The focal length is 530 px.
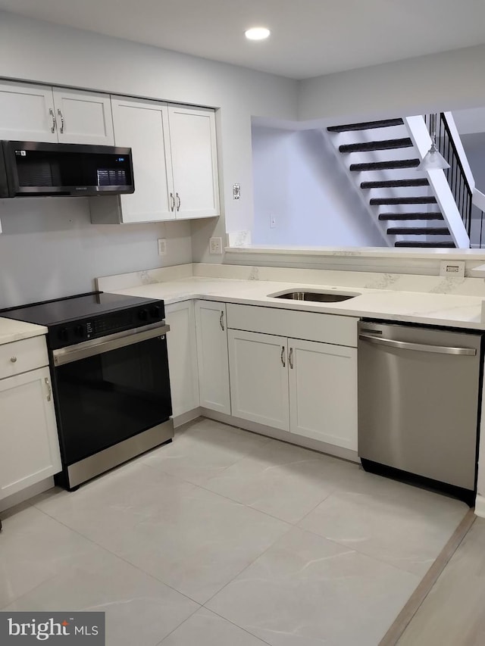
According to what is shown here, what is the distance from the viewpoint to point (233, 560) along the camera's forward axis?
2.19 metres

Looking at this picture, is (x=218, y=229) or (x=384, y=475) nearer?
(x=384, y=475)

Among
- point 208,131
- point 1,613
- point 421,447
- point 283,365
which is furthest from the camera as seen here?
point 208,131

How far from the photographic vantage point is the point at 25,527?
2.48m

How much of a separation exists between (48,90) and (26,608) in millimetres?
2446

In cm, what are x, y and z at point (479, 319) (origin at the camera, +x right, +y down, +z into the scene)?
(106, -2, 238)

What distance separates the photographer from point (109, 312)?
283 centimetres

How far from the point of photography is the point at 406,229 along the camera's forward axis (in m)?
6.48

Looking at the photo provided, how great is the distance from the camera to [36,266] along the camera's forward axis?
3098 millimetres

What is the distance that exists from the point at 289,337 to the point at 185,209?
4.11ft

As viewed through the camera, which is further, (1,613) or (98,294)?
(98,294)

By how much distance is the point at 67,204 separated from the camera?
10.5 feet

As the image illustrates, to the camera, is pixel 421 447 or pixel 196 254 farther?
pixel 196 254

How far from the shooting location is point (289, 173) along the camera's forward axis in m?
5.09

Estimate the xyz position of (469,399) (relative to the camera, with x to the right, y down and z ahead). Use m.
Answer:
(1.01, 0.34, 2.37)

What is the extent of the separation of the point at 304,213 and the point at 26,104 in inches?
125

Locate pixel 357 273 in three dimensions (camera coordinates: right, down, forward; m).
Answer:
(0.71, -0.31, 3.30)

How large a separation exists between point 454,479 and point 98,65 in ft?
9.47

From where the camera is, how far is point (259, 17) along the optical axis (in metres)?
2.79

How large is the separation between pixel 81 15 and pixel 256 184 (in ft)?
7.46

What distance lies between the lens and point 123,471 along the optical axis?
298cm

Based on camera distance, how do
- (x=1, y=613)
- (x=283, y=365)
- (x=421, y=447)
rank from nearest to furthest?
(x=1, y=613) → (x=421, y=447) → (x=283, y=365)

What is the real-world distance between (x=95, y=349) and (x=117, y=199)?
987 mm
